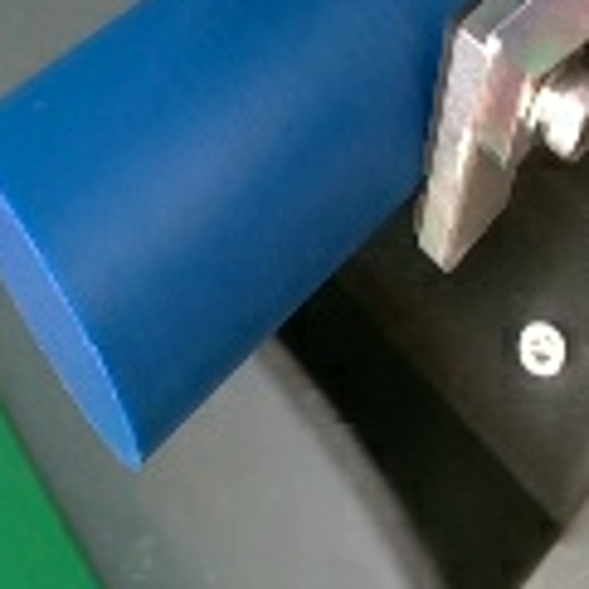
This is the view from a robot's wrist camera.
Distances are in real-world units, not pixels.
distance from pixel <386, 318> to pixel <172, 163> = 0.11 metres
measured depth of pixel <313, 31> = 0.13 metres
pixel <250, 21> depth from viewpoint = 0.13 metres
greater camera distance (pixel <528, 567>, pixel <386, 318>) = pixel <386, 318>
